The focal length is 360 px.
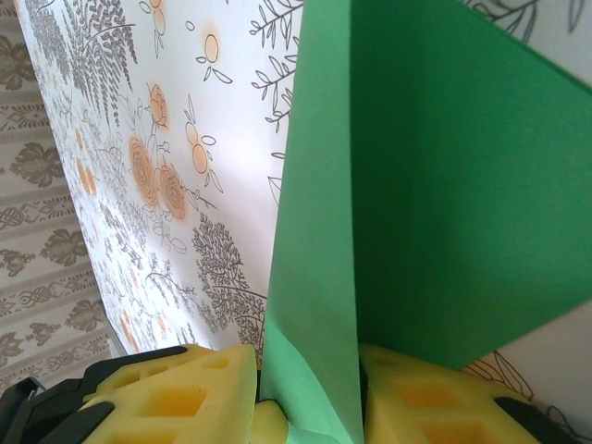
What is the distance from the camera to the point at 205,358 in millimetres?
81

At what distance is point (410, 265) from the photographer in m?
0.07

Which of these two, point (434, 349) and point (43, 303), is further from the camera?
point (43, 303)

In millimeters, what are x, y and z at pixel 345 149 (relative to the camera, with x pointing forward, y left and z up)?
(65, -8, 13)

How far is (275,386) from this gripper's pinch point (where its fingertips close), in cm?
3.3

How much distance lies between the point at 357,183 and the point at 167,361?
0.384 ft

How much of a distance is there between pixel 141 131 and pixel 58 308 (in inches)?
23.29

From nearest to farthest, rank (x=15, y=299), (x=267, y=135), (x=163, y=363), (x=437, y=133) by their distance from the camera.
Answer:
(x=437, y=133) → (x=267, y=135) → (x=163, y=363) → (x=15, y=299)

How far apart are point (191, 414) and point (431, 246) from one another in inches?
2.20

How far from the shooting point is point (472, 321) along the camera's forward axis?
65 mm

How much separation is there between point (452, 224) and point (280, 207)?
0.120ft

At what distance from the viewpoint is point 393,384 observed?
6.8cm

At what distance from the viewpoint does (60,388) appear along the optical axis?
0.14m

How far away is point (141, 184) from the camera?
209 mm

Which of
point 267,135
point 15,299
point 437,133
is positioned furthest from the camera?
point 15,299

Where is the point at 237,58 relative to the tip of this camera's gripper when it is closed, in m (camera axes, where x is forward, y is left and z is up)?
(0.008, 0.018, 0.081)

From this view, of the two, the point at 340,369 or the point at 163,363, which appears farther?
the point at 163,363

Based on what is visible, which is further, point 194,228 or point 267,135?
point 194,228

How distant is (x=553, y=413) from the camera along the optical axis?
0.06 metres

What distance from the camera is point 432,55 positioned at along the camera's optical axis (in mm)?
56

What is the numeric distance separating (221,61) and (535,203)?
9.2 cm

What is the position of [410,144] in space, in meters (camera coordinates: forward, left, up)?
(0.063, -0.019, 0.013)

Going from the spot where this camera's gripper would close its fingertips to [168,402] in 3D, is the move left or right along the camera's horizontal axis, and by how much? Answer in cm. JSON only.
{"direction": "left", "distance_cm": 2.6}

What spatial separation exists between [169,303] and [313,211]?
0.638 ft

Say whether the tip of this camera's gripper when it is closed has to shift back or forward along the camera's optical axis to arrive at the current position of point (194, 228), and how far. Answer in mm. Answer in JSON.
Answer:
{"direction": "forward", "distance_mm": 71}

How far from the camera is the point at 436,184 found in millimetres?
62

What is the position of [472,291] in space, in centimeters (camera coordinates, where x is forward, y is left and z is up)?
(6.3, -3.0, -1.2)
